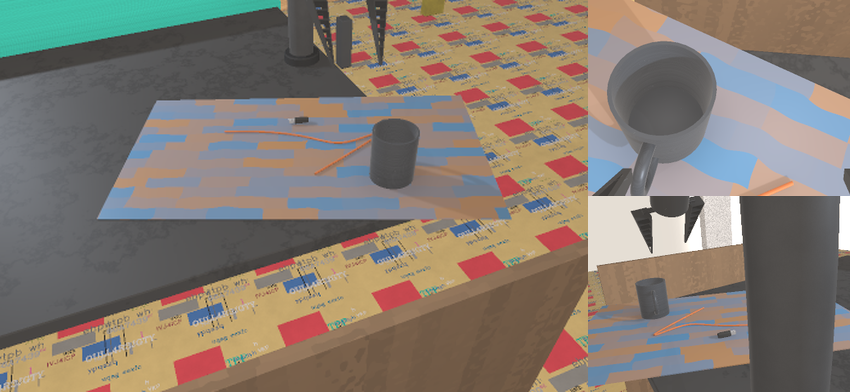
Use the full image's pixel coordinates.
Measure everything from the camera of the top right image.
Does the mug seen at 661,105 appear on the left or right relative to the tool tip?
left
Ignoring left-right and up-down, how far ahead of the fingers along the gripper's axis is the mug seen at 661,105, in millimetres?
187 mm
